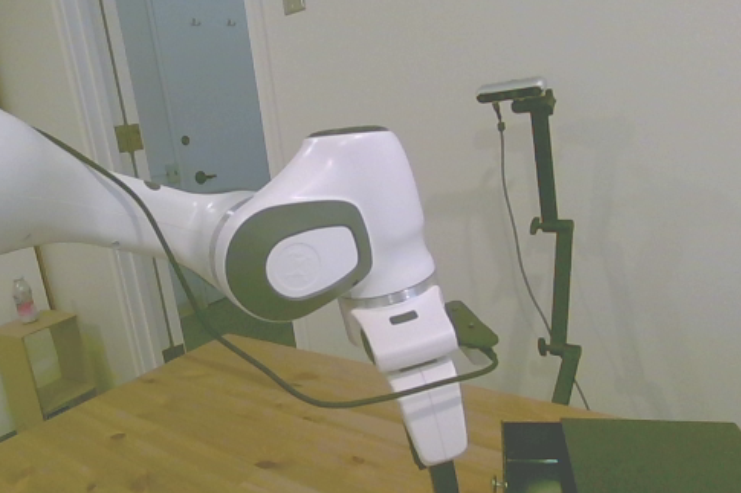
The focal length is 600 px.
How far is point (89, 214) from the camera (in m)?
0.470
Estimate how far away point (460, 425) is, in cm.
44.1
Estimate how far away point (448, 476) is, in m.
0.499
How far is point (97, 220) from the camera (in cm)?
47.6
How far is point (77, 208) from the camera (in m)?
0.457
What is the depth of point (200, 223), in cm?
51.5
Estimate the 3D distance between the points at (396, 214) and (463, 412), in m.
0.155
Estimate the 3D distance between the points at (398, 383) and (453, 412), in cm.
4.5
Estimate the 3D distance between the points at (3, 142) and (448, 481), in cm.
41.4
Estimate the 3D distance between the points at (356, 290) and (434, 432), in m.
0.122
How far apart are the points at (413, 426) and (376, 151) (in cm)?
20.4
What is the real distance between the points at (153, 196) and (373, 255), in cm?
19.1
